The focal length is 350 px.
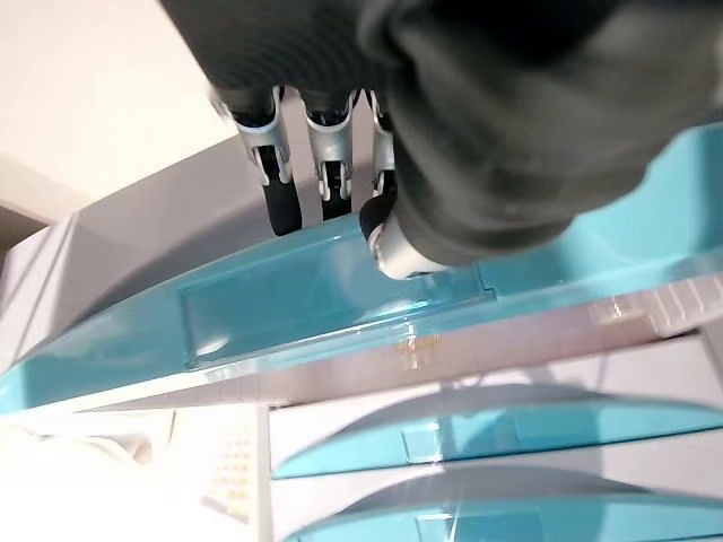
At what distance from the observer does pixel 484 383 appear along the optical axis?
32.9cm

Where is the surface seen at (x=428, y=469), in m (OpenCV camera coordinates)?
(0.068, 0.158, 0.325)

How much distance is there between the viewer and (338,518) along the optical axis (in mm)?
346

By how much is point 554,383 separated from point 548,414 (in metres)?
0.028

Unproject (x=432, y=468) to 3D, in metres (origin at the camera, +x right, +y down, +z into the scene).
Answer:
(0.071, 0.157, 0.325)

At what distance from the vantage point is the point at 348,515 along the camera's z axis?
0.344 meters

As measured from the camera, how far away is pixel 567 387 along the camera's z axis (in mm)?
302

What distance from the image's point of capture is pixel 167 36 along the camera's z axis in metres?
0.652

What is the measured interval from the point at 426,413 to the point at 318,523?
0.156m

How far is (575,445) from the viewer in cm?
28.7

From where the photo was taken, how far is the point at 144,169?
2.976ft

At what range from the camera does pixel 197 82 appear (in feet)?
2.409

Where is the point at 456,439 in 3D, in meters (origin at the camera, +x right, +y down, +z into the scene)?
(0.094, 0.130, 0.323)

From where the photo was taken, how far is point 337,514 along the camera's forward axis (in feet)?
1.149

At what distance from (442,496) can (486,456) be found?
53mm
